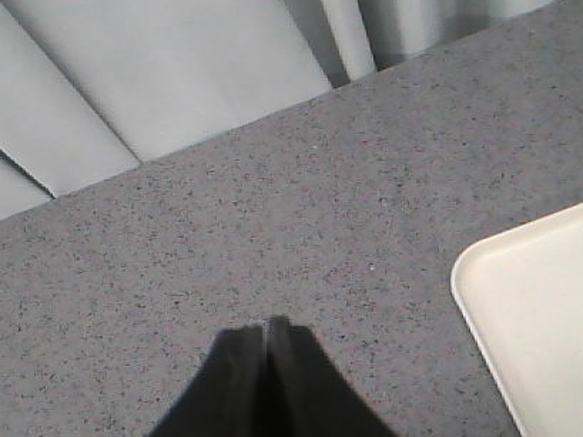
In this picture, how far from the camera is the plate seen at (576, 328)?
It's roughly 0.459 m from the lens.
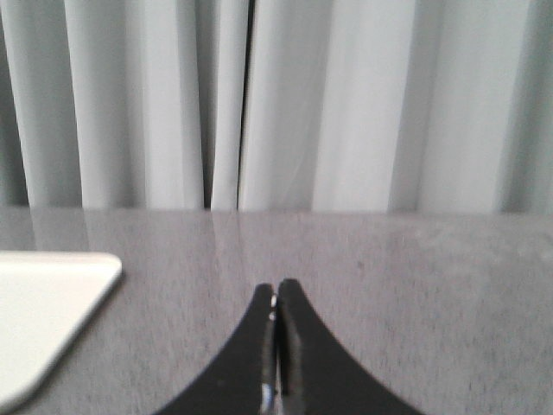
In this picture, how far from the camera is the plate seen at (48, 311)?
It's roughly 0.375 m from the lens.
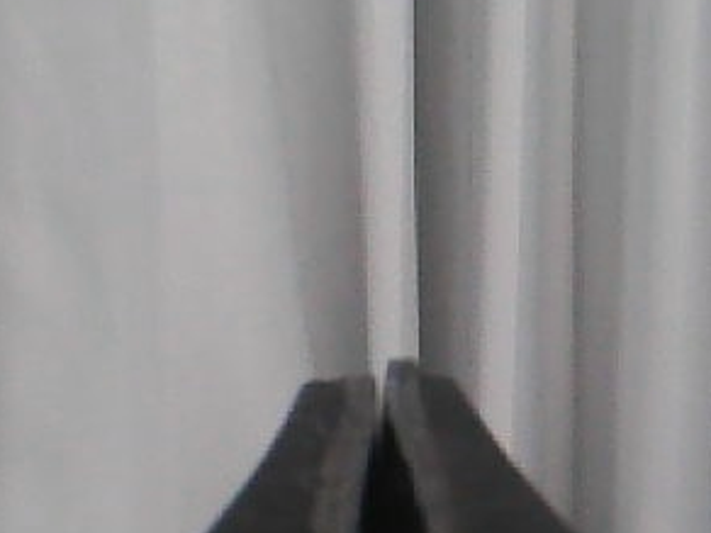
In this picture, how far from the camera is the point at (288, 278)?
It's roughly 0.659 m from the lens.
